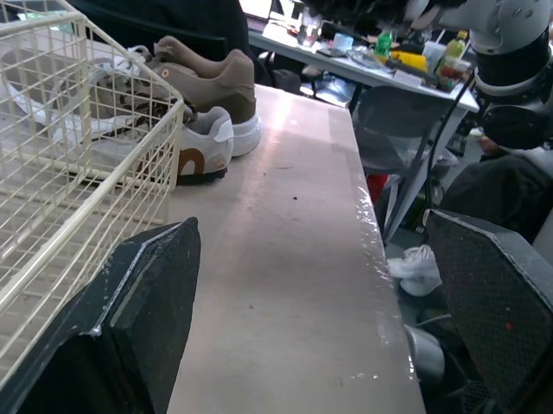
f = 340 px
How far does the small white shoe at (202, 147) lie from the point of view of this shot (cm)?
32 cm
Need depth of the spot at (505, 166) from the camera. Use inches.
35 in
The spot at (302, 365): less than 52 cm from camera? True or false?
true
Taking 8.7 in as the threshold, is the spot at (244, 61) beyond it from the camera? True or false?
true
